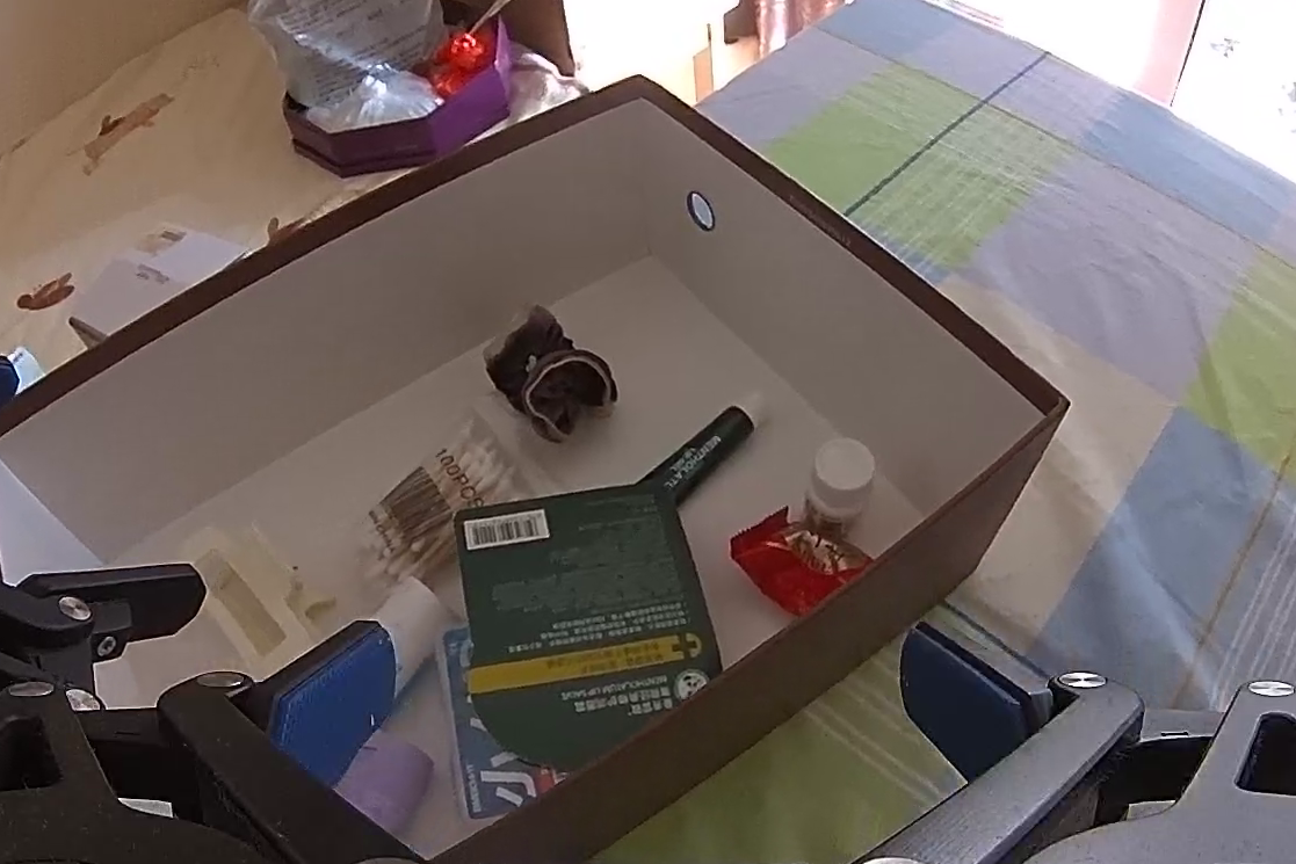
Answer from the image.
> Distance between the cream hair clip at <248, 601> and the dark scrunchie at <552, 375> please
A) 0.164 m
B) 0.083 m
A
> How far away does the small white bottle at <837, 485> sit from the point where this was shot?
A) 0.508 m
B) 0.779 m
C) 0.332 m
C
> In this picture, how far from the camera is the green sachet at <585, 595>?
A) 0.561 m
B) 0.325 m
B
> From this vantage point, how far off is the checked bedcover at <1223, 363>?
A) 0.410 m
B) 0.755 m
A
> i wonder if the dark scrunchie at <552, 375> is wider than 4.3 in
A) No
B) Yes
A
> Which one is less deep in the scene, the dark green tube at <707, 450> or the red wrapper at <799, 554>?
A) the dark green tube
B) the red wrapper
B
